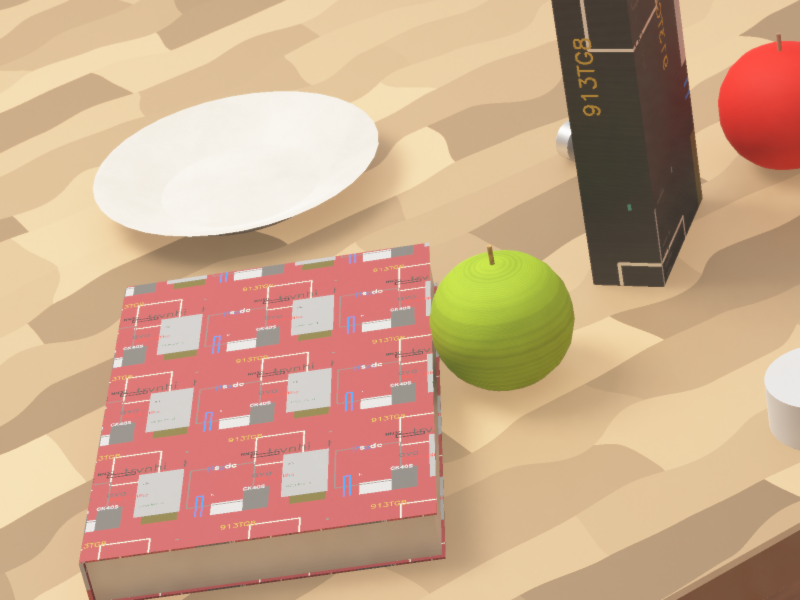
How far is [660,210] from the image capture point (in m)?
1.285

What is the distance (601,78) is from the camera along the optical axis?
1241 mm

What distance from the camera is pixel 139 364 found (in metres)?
1.270

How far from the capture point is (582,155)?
126.9 centimetres

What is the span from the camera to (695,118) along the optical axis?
1.446 m

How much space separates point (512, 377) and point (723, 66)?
359mm

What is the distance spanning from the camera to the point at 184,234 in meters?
1.388

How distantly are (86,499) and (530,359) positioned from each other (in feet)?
0.739

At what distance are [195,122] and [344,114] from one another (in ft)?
0.309

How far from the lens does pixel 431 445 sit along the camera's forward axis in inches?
45.93

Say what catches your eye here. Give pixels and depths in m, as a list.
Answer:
- plate [235, 164]: 1.484 m

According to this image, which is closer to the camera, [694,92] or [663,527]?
[663,527]

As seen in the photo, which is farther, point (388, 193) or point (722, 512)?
point (388, 193)

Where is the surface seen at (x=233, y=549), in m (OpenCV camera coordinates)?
(-0.075, 0.112, 1.134)

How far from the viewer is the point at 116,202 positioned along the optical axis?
1442 mm

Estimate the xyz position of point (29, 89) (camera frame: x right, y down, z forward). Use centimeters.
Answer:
(-23.9, -13.6, 162.8)

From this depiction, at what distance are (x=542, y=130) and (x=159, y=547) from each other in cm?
43.5

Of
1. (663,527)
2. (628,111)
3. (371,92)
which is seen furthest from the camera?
(371,92)
